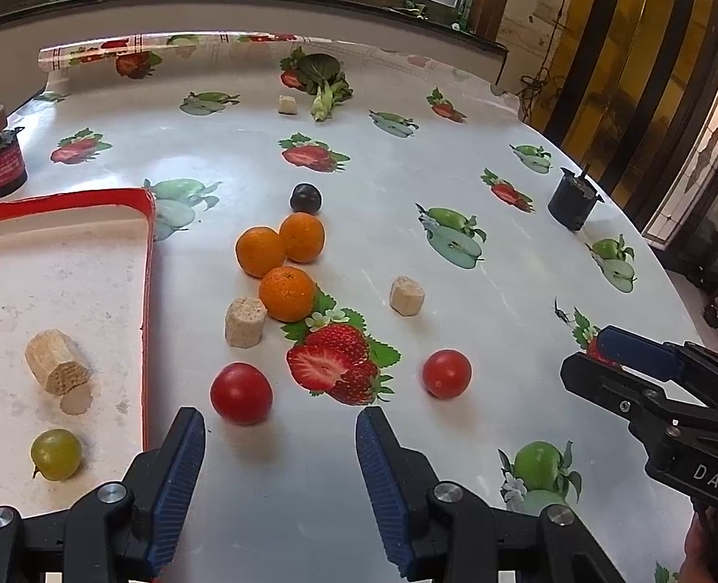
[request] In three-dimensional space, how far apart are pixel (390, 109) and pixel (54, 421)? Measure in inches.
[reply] 24.0 inches.
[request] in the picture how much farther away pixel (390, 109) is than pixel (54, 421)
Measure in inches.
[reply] 17.1 inches.
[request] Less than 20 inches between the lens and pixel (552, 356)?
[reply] Yep.
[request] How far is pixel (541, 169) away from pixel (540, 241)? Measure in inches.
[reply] 9.4 inches.
